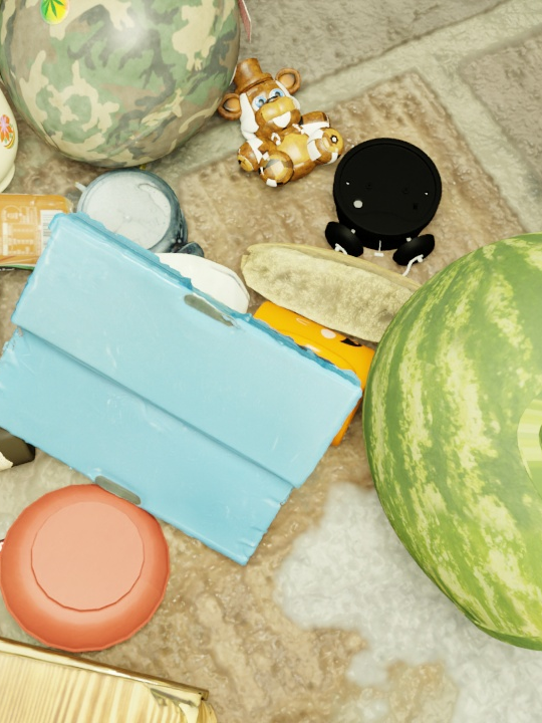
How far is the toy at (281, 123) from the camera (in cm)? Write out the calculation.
Endpoints: (237, 65), (310, 172)
Real span ≈ 10.9 cm
Span in pixels = √((310 − 237)² + (172 − 65)²) = 130 px
Focal length ≈ 920 px
Distance from the camera = focal length × real span ÷ span in pixels = 920 × 10.9 ÷ 130 = 77.1 cm
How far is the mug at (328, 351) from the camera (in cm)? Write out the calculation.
Endpoints: (262, 303), (343, 438)
Real span ≈ 11.6 cm
Span in pixels = √((343 − 262)² + (438 − 303)²) = 157 px
Distance from the camera = focal length × real span ÷ span in pixels = 920 × 11.6 ÷ 157 = 68.0 cm
